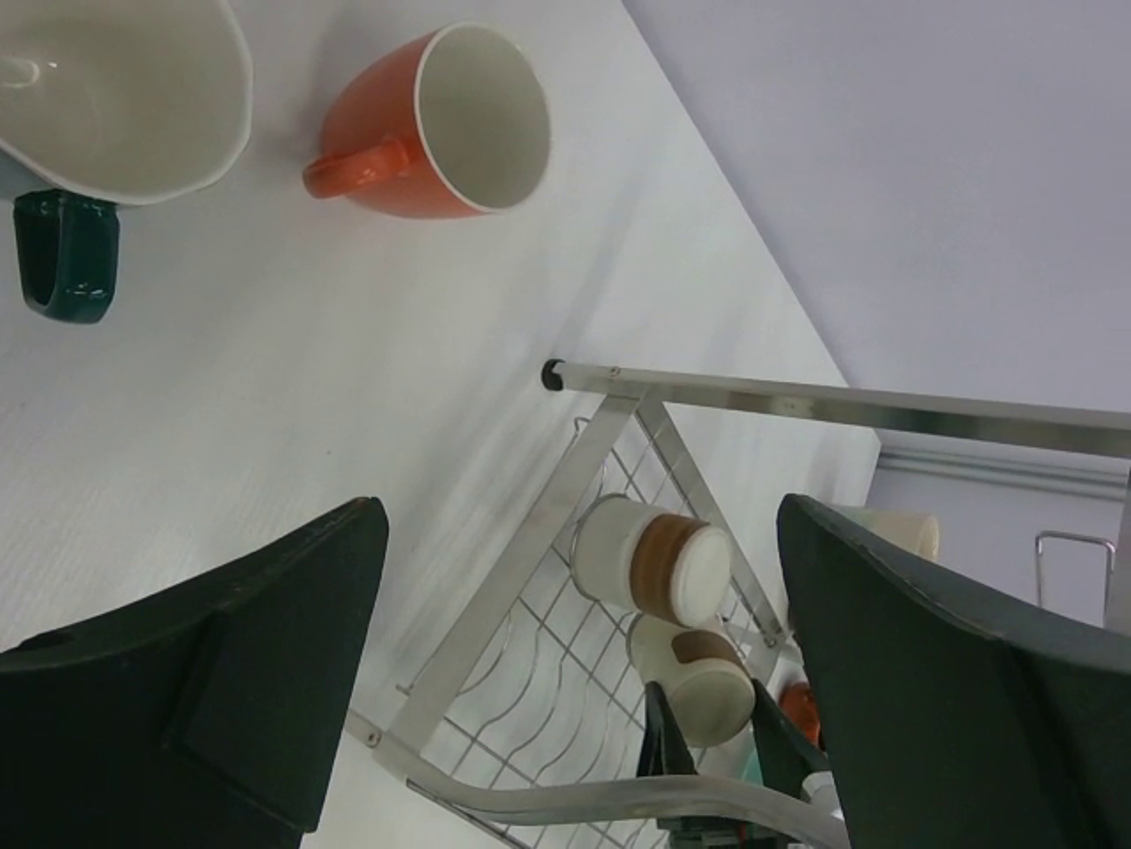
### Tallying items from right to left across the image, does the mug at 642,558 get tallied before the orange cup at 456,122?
yes

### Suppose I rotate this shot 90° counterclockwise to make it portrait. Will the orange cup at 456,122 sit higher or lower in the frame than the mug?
lower

